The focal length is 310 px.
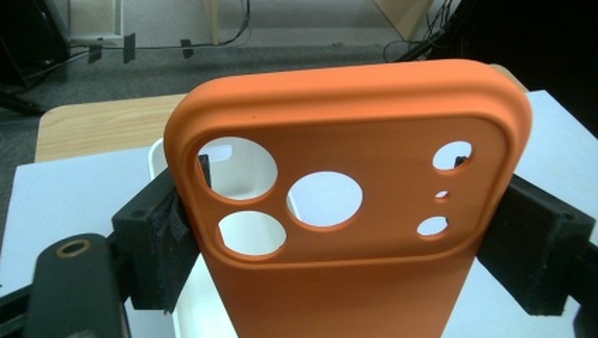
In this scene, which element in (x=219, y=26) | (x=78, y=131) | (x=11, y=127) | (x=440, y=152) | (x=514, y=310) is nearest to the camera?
(x=514, y=310)

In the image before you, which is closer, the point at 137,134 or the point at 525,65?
the point at 137,134

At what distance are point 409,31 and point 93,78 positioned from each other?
1.704 m

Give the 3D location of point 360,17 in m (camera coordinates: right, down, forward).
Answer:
(0.388, -0.961, 1.928)

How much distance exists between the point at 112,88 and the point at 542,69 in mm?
1744

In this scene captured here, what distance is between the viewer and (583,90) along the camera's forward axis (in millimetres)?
1073

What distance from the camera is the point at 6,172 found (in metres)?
0.983

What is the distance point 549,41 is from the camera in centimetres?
114.3

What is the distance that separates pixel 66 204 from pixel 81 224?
28 millimetres

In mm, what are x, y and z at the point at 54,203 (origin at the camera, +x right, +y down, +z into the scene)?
(-240, 34, 298)

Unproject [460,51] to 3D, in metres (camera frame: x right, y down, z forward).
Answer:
(0.763, -0.558, 1.437)

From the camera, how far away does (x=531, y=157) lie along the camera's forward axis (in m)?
0.456

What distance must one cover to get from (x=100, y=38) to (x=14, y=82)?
542mm

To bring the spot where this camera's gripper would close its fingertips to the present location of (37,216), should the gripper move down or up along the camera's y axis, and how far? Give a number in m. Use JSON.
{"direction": "down", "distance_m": 0.043}

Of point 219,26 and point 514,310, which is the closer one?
point 514,310

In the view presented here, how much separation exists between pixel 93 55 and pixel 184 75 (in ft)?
1.352

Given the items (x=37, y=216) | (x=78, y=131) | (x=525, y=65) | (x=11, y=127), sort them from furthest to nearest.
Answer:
(x=525, y=65) → (x=11, y=127) → (x=78, y=131) → (x=37, y=216)

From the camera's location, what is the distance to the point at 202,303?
0.277m

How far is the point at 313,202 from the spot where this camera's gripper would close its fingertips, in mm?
240

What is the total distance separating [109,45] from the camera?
4.708ft

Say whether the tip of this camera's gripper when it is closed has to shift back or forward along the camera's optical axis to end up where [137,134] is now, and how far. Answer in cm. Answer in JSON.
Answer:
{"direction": "forward", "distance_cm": 26.9}

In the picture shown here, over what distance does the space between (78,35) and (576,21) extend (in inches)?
80.56

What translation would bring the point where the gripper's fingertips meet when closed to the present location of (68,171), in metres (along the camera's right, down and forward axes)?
(-0.252, 0.000, 0.207)

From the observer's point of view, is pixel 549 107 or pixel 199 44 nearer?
pixel 549 107

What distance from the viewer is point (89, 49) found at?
1395mm

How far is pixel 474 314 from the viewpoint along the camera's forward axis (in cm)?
30.7

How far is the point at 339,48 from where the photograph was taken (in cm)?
170.7
